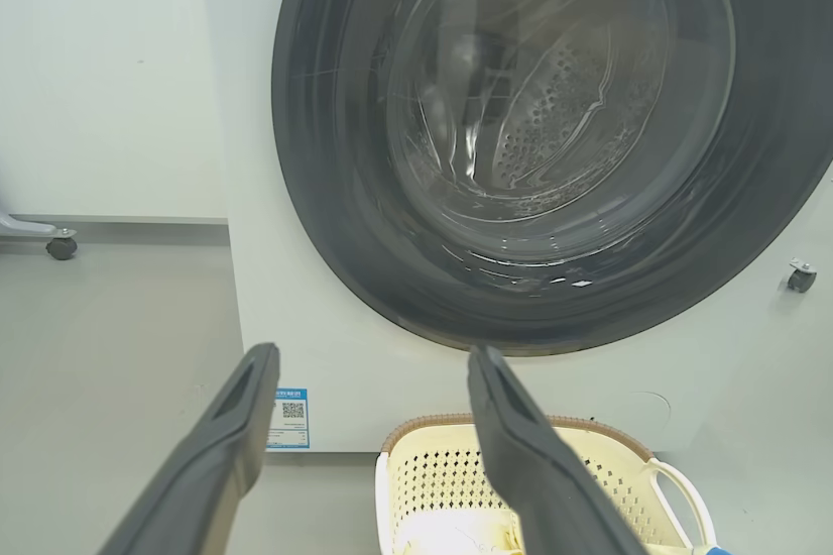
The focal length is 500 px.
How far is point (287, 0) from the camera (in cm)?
35.8
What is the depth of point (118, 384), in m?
0.79
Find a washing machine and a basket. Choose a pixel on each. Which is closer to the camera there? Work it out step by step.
Washing machine: pixel (539, 112), depth ≈ 47.4 cm
Basket: pixel (432, 477), depth ≈ 57.2 cm
Comparison: 47.4 < 57.2
Answer: washing machine
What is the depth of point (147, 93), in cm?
102.9
